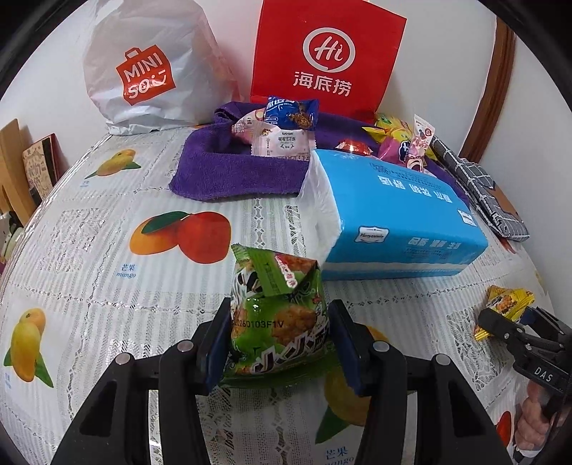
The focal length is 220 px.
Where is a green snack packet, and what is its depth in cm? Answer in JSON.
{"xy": [279, 315], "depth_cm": 8.5}
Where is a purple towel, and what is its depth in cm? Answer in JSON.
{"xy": [217, 165], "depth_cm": 16.7}
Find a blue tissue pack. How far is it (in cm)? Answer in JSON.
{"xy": [374, 218], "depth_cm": 11.0}
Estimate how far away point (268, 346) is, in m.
0.083
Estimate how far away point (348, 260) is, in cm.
12.7
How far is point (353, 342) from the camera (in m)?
0.075
